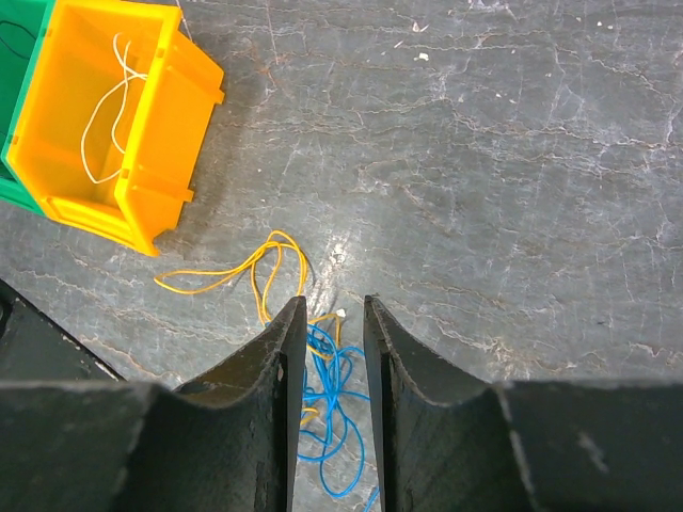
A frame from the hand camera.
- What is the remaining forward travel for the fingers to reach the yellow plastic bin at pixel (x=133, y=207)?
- About 13.8 cm along the axis.
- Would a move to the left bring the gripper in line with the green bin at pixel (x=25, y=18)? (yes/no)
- yes
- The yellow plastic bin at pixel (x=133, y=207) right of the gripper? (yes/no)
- no
